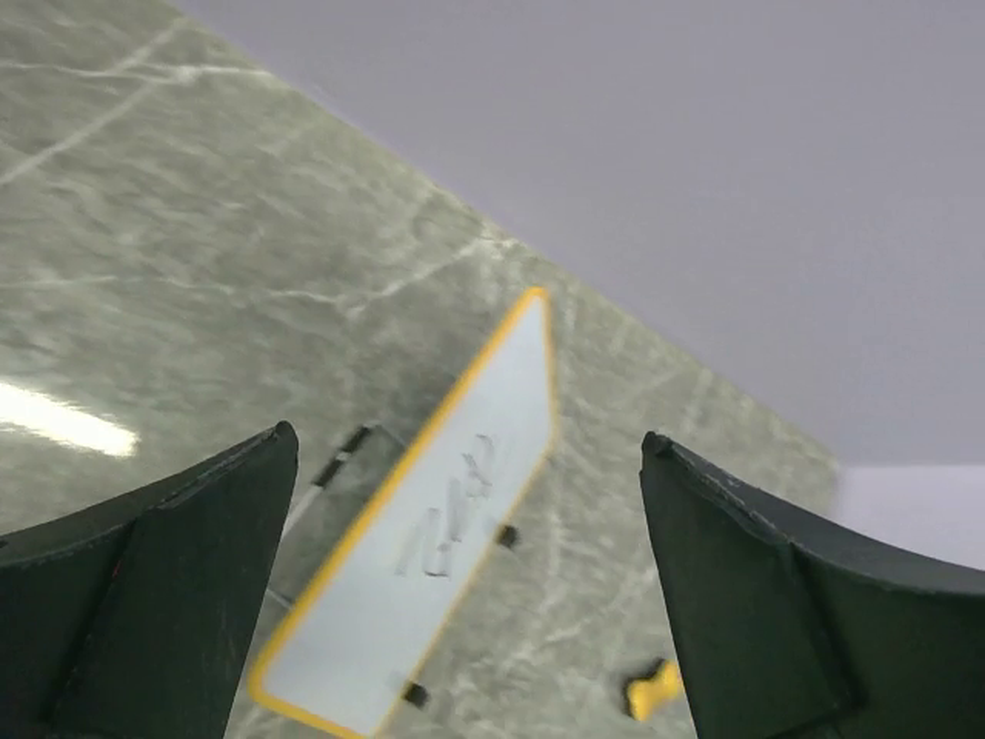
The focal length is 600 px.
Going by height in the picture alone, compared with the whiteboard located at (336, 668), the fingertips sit higher.
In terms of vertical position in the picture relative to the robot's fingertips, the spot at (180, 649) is further down.
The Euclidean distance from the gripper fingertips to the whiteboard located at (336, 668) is 26.5 centimetres.
